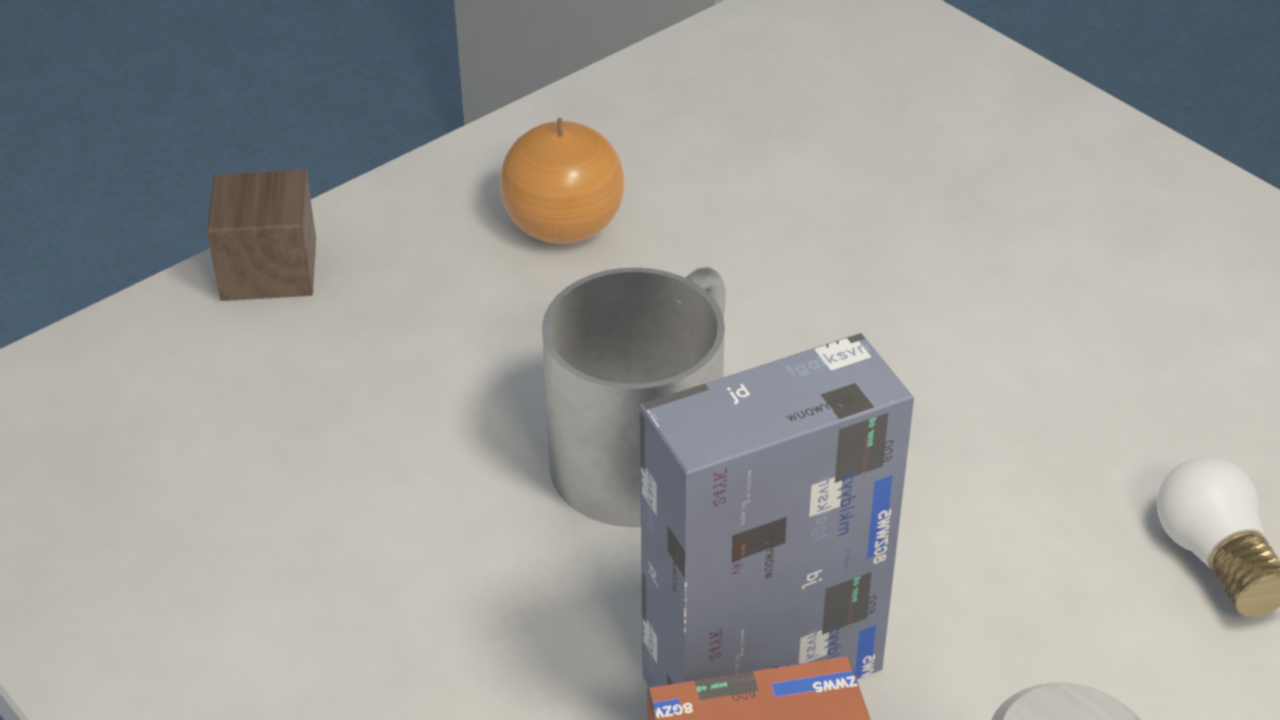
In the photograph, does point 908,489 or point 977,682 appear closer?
point 977,682

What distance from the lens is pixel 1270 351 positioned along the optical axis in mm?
959

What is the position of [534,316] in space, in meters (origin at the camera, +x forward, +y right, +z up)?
(0.982, -0.051, 0.021)

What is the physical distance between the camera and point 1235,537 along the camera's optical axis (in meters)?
0.829

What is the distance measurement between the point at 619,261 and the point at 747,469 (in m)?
0.327

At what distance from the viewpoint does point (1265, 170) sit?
2.537 metres

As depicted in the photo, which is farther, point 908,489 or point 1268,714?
point 908,489

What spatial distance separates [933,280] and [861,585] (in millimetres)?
265

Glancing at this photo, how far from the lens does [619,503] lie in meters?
0.869

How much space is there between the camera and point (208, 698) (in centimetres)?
81.2

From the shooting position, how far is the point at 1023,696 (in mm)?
642

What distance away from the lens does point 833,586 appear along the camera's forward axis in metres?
0.767

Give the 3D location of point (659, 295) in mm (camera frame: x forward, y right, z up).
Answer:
(884, 9, 28)

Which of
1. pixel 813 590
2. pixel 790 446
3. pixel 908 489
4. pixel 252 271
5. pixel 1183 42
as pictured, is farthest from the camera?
pixel 1183 42

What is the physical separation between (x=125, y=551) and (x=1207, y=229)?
1.823 feet

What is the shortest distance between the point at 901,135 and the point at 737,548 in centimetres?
42.2

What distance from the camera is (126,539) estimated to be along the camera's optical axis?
0.876 meters
